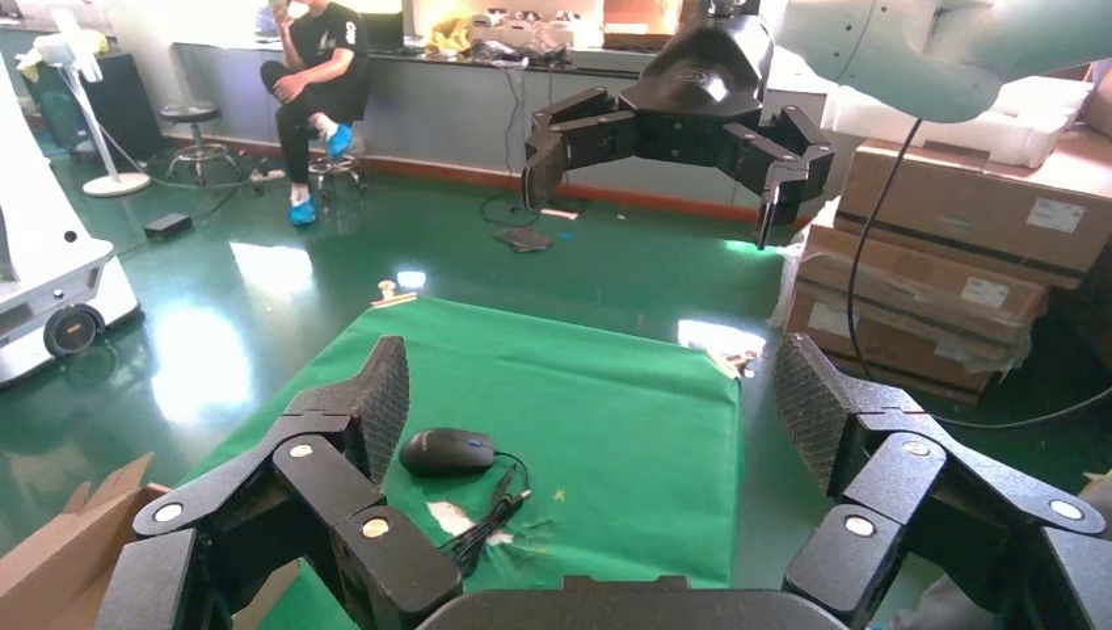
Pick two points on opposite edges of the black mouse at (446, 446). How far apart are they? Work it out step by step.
Physical span ≈ 5.3 cm
Edges: (446, 428), (446, 475)
Span in pixels = 475 - 428 = 47 px
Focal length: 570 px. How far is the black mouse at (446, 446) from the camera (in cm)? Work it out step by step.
Depth = focal length · physical span / span in pixels = 570 · 5.3 / 47 = 64.3 cm
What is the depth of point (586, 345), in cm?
87.4
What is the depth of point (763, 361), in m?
2.111
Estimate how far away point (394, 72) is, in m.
3.381
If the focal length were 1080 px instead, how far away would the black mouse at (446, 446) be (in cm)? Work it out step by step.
Depth = focal length · physical span / span in pixels = 1080 · 5.3 / 47 = 121.8 cm
